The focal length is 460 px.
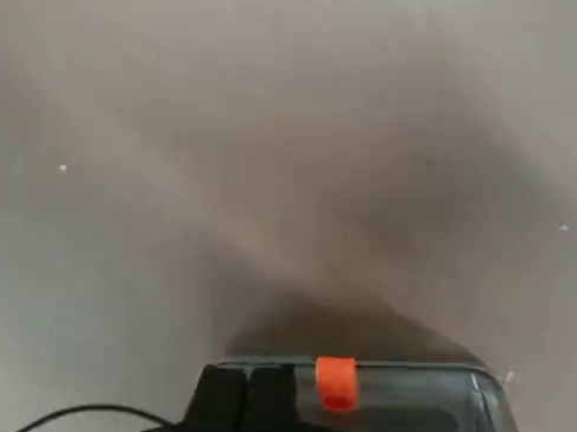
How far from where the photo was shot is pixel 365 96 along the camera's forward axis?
0.155 m

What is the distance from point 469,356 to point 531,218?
64 mm

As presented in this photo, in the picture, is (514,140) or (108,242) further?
(108,242)

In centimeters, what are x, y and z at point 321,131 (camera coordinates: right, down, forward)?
(1.1, -2.9, 16.2)

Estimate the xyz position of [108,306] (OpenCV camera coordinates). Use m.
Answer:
(-0.085, 0.043, 0.213)

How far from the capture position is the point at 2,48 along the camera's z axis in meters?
0.171

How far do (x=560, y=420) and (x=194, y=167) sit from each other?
0.612 feet

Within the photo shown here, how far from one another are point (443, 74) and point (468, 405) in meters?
0.124

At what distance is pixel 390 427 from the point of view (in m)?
0.174

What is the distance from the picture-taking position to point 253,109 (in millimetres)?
163

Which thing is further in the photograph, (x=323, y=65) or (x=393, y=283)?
(x=393, y=283)

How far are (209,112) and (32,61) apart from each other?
0.070m

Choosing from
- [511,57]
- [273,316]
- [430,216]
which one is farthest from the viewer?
[273,316]

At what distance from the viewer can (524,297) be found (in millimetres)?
173

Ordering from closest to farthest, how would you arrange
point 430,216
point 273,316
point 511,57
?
point 511,57
point 430,216
point 273,316

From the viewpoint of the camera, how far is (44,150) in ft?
0.607

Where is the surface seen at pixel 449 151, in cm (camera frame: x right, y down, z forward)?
(5.4, -2.2, 15.7)

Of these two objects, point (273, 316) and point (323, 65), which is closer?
point (323, 65)

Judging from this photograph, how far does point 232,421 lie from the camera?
0.112m

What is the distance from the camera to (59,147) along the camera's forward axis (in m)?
0.183

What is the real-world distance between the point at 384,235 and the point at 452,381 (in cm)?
6.8

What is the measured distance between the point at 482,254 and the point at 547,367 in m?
0.059

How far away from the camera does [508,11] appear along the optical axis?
13.8 cm
